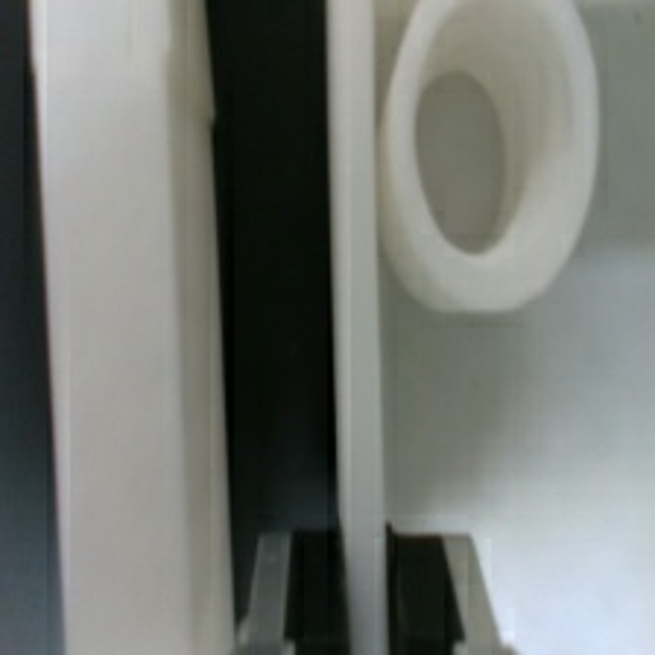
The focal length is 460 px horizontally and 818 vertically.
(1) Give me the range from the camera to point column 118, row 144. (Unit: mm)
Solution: 73 mm
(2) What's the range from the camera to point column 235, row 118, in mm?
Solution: 103 mm
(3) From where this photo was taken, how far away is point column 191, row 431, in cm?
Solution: 7.7 cm
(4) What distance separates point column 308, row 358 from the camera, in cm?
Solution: 10.5 cm
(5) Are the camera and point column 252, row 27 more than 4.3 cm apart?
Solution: Yes
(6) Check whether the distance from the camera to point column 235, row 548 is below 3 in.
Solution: No
